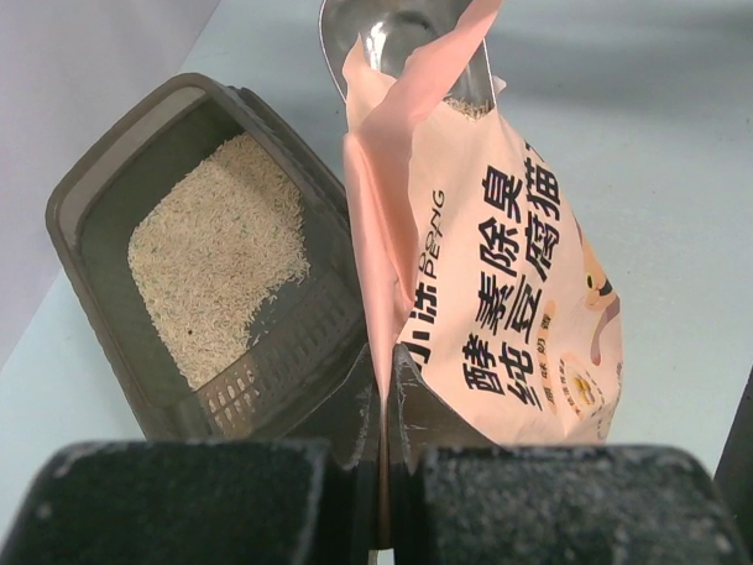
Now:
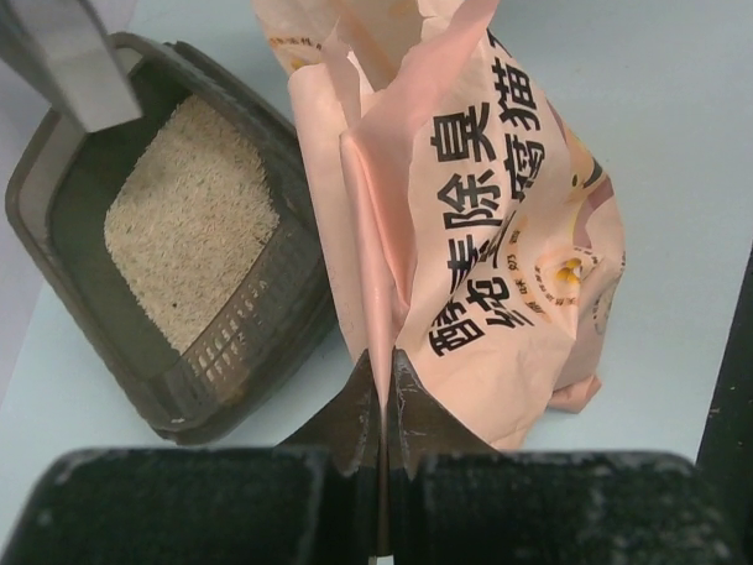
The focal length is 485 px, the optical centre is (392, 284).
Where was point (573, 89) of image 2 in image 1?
[604, 203]
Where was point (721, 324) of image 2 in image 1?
[716, 440]
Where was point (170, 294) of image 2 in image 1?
[186, 321]
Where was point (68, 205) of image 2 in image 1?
[101, 217]
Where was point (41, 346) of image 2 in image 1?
[37, 348]
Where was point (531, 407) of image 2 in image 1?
hidden
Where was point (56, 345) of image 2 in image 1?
[53, 349]
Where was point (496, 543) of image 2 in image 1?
on the gripper
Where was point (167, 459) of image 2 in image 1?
on the gripper
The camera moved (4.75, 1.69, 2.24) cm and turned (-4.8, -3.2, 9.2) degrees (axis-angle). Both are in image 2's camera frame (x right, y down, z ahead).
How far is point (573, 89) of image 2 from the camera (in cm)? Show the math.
Match in image 1: (604, 203)
Lens distortion: small
With the camera's turn undone = (604, 203) rotated by (4.8, 3.2, -9.2) degrees = (622, 121)
Shift in x = 622 - 573 = 49 px
Pixels from centre = 622 - 392 = 230 px
Depth = (focal length * move right - pixels from centre * move ahead) / shift = (485 * 4.75 - 230 * 2.24) / 49 = (2303.75 - 515.2) / 49 = 1788.55 / 49 = 36.5 cm
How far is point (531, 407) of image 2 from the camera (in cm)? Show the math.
Match in image 1: hidden, so can't triangulate
Depth: about 19.2 cm
